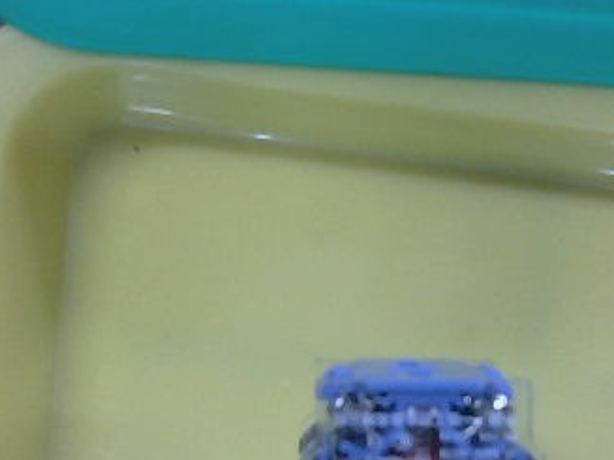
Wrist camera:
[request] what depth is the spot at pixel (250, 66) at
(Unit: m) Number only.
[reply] 0.179
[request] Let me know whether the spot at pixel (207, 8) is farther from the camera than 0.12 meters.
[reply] Yep
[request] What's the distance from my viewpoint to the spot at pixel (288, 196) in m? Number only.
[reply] 0.210
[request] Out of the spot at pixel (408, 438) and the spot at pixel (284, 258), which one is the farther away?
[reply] spot at pixel (284, 258)
